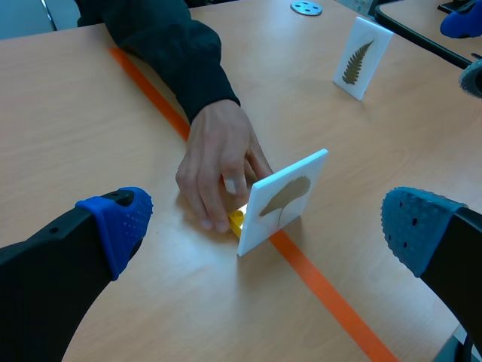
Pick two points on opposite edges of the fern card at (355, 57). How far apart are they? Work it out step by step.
Physical size ≈ 5.8 cm
Opposite edges: (343, 52), (377, 66)
Size in pixels = √((377 - 343)² + (66 - 52)²) = 37 px
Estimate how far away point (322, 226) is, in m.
0.32
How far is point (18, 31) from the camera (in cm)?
86.1
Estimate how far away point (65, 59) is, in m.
0.44
